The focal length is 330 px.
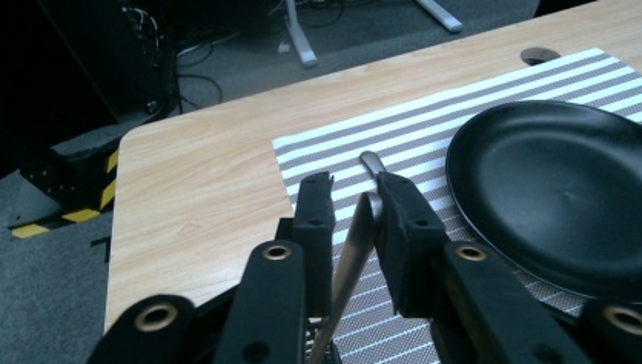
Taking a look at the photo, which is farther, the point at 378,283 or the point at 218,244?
the point at 218,244

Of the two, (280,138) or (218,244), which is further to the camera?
(280,138)

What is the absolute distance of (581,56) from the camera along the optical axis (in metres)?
0.431

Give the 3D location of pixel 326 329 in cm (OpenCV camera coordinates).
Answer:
(0.2, 5.7, 12.9)

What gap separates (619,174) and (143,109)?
59.45 inches

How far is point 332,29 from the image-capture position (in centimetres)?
171.2

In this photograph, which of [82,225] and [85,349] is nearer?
[85,349]

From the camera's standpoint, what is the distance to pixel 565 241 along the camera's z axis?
10.78 inches

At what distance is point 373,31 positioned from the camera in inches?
65.67

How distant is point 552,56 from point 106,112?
1286mm

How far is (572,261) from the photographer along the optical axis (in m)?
0.263

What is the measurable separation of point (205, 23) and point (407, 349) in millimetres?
1767

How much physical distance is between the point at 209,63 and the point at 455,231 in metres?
1.614

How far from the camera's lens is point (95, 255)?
1.038m

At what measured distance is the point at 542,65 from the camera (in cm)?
42.7

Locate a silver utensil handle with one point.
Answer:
(357, 238)

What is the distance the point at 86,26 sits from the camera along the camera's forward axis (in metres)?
1.085

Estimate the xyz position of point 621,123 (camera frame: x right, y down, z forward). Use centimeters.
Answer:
(29.4, -5.7, 32.3)
